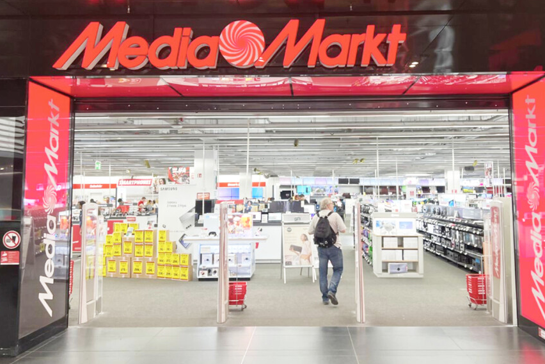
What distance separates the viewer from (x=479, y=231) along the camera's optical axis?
7961 millimetres

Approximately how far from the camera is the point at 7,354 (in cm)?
387

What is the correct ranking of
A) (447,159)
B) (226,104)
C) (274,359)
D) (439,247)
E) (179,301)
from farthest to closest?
1. (447,159)
2. (439,247)
3. (179,301)
4. (226,104)
5. (274,359)

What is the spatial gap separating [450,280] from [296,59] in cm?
618

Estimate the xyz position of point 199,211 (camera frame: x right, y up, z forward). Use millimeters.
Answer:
(-1925, -787, 9908)

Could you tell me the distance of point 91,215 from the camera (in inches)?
208

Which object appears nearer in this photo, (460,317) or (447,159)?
(460,317)

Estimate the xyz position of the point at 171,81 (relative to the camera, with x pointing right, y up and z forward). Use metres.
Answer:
(-1.13, 1.13, 4.18)

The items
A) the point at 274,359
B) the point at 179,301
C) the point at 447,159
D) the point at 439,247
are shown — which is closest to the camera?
the point at 274,359

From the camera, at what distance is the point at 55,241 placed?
14.7ft

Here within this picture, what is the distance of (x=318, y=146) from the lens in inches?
586

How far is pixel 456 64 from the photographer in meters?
3.93

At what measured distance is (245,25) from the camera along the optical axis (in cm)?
385

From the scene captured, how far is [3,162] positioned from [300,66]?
3.28 m

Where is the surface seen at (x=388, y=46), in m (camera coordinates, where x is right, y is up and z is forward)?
(1.19, 1.38, 3.79)

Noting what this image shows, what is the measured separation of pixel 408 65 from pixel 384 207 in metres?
6.32

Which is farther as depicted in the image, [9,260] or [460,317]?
[460,317]

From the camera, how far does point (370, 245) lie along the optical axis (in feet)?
31.0

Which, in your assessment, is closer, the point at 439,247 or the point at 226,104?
the point at 226,104

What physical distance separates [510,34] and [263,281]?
585cm

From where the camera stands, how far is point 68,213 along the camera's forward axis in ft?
15.6

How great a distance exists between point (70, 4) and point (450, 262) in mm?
9919

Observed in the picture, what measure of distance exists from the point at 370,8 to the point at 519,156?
2548mm
